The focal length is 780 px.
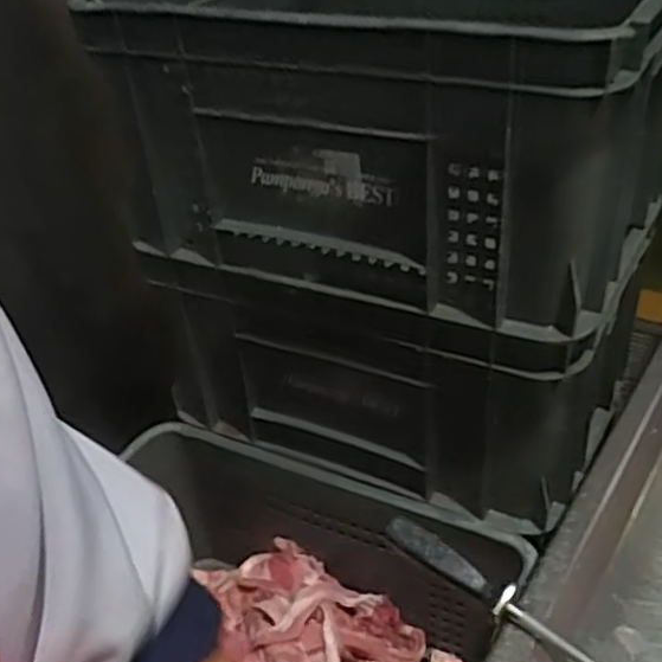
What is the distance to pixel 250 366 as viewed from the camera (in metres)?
0.887

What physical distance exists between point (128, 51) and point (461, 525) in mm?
559

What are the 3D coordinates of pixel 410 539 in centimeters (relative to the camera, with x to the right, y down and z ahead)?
(6.6, 17.3, 63.5)

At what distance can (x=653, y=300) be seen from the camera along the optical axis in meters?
2.225

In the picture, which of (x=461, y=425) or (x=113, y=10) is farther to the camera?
(x=461, y=425)

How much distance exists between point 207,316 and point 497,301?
332 mm

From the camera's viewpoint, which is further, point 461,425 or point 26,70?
point 26,70

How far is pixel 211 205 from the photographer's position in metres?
0.769

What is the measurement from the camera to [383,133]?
25.03 inches

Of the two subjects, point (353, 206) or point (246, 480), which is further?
point (246, 480)

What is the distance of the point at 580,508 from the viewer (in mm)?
689

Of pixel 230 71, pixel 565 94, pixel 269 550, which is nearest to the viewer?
pixel 565 94

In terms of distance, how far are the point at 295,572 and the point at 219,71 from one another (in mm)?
588

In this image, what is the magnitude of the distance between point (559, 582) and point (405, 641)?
0.362 meters

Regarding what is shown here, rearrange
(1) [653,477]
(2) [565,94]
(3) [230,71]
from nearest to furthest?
1. (2) [565,94]
2. (3) [230,71]
3. (1) [653,477]

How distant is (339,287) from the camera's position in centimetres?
74.8

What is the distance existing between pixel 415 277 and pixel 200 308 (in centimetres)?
26.8

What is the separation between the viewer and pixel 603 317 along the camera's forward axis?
2.239 ft

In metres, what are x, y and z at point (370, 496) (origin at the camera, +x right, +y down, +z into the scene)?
(0.044, 0.188, 0.870)

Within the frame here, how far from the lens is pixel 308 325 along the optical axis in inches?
30.76

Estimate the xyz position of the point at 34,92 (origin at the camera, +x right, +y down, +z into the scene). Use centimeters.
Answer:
(-34.9, -28.0, 95.2)

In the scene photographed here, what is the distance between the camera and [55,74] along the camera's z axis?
3.042ft

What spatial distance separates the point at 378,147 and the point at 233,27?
0.146m
